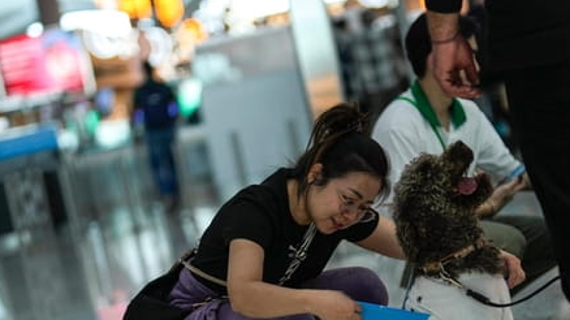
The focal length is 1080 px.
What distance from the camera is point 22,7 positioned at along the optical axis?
92.7 ft

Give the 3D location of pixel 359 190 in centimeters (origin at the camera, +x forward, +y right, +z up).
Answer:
(244, 17, -7)

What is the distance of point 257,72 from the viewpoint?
45.9ft

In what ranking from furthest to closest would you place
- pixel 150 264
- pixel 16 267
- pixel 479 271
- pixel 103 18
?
pixel 103 18, pixel 16 267, pixel 150 264, pixel 479 271

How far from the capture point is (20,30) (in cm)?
2991

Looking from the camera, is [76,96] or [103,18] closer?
[76,96]

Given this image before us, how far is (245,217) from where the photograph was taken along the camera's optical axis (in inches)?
101

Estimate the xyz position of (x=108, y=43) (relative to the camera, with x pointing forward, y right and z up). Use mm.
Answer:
(22633, -3700, 2443)

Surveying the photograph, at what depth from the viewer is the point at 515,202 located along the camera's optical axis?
675 centimetres

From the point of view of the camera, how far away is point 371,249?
2830mm

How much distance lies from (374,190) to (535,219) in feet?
4.16

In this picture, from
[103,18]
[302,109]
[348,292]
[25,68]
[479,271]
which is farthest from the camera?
[103,18]

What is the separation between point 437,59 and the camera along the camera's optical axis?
2.24 meters

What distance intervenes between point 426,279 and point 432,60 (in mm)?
494

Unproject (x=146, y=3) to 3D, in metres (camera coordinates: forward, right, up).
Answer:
(23.50, -3.01, 3.41)

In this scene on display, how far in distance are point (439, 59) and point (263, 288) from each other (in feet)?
2.16

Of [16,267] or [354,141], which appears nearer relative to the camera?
[354,141]

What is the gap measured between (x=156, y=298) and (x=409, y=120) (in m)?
0.95

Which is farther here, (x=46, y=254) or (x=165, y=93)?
(x=165, y=93)

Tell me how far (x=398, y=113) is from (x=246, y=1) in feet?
55.3

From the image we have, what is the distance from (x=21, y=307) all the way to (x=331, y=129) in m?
4.36

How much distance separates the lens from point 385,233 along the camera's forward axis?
2.76 metres

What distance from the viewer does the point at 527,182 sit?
3325mm
